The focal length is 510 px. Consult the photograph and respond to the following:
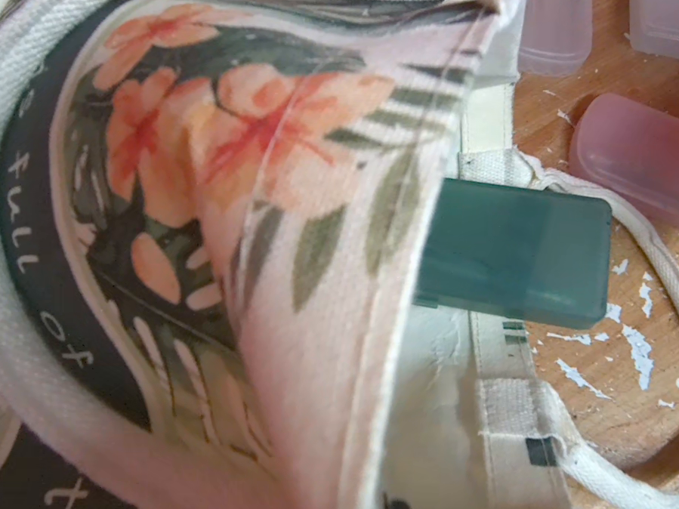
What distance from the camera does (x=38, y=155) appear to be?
0.17 m

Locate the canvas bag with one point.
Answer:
(244, 158)

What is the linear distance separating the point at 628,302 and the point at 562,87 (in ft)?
0.54

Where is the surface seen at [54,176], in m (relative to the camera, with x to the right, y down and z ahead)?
(-0.092, -0.024, 0.166)

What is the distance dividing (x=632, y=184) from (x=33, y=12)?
1.213 ft

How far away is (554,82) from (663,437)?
0.25 meters

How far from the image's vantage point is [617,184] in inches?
14.33

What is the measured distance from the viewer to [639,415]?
0.32 m

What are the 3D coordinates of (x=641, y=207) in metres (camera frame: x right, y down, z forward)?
(0.218, -0.032, 0.361)

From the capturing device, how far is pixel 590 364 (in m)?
0.33

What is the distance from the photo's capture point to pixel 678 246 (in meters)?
0.35

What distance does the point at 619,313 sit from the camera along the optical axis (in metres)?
0.34

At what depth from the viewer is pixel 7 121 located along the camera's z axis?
180mm

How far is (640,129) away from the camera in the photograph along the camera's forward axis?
38.0 centimetres
